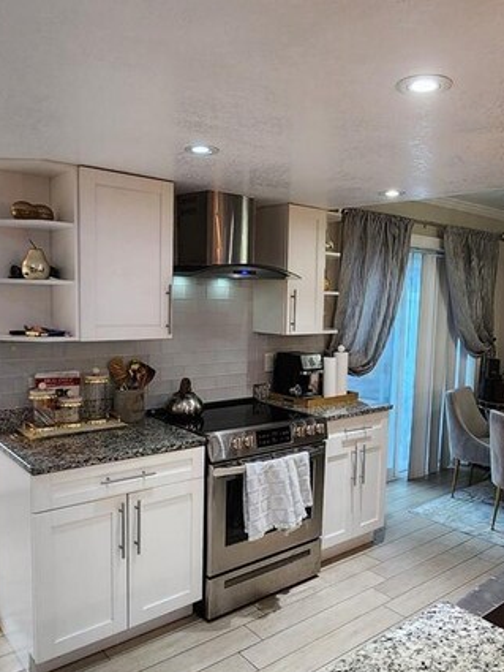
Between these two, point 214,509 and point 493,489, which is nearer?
point 214,509

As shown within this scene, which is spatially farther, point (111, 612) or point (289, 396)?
point (289, 396)

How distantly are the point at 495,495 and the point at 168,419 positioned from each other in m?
3.04

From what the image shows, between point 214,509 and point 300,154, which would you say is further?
point 214,509

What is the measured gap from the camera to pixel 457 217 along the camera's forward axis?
5.25 meters

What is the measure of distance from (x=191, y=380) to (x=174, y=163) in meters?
1.48

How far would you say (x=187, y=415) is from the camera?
3287mm

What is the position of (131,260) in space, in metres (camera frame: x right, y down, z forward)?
(-0.62, -0.39, 3.01)

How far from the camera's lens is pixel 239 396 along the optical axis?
3.89m

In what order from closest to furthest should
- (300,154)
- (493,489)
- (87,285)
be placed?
(300,154) → (87,285) → (493,489)

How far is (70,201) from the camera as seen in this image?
2.84 metres

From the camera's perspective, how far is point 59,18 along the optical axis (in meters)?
1.24

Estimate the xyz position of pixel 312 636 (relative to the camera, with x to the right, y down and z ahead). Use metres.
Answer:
(0.32, 1.54, 2.79)

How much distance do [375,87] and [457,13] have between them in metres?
0.44

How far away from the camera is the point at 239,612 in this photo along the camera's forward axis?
3.03m

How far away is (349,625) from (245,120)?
251 cm

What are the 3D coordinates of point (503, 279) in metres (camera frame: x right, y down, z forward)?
(2.68, -0.59, 5.78)

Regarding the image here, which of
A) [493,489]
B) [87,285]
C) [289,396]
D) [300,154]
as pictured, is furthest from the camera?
[493,489]

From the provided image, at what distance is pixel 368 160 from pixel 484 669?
78.3 inches

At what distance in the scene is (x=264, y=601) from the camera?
3150mm

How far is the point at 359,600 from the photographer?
10.3ft

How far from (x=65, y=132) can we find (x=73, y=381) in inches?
55.5

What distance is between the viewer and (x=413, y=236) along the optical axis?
4.91 m
